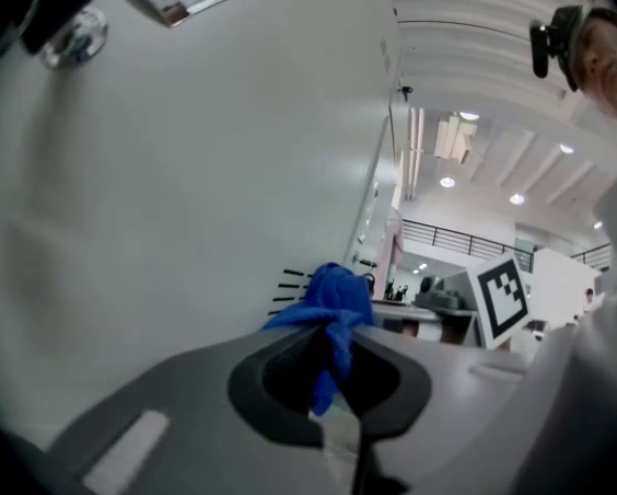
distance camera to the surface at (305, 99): 8.2 centimetres
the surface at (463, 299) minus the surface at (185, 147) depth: 5.4 centimetres
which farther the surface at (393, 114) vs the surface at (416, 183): the surface at (416, 183)
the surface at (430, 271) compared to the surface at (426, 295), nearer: the surface at (426, 295)
